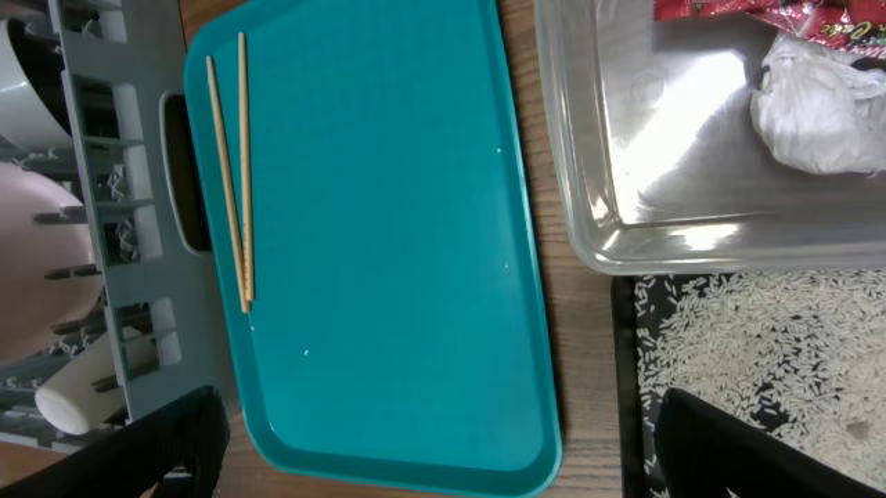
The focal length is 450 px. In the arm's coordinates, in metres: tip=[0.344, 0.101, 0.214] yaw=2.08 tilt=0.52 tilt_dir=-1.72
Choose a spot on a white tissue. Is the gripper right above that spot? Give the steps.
White tissue: at (820, 98)
Spot straight below the gripper: (578, 264)
Offset right in the image ≈ 0.109 m
Offset up in the image ≈ 0.090 m
Image right, in the arm's axes = (cos(yaw), sin(yaw)) = (cos(2.08), sin(2.08)) = (-0.487, 0.873)
Image up, in the arm's axes = (-sin(yaw), cos(yaw)) = (-0.873, -0.487)
Move = offset right * image right + offset up * image up = 0.109 * (-0.487, 0.873) + 0.090 * (-0.873, -0.487) = (-0.132, 0.051) m
New position = tip + move = (0.344, 0.101) + (-0.132, 0.051) = (0.212, 0.152) m
Distance to move = sqrt((-0.132)^2 + 0.051^2) = 0.142 m
Lined up (within 0.02 m)? 0.142 >= 0.02, so no
